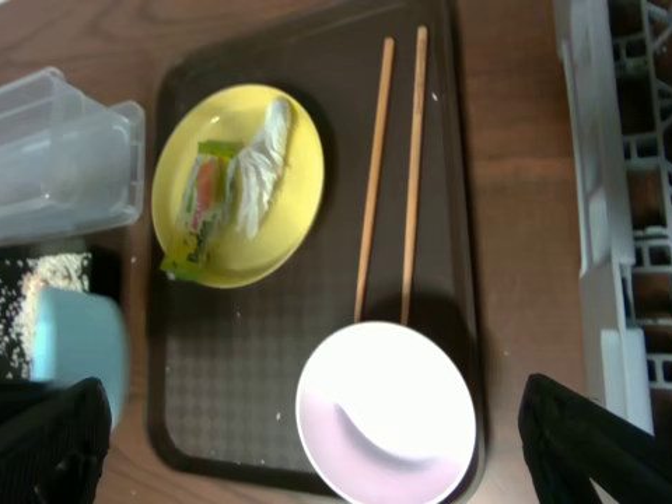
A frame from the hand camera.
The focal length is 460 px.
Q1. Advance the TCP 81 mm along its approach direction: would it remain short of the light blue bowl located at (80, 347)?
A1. yes

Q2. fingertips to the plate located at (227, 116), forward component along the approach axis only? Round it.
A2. The plate located at (227, 116) is 37 cm ahead.

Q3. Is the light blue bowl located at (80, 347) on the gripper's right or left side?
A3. The light blue bowl located at (80, 347)? left.

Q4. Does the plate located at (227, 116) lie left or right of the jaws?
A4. Left, judging by the image.

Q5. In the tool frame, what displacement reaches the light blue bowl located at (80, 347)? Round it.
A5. The gripper should go 14 cm to the left, 11 cm down and 16 cm forward.

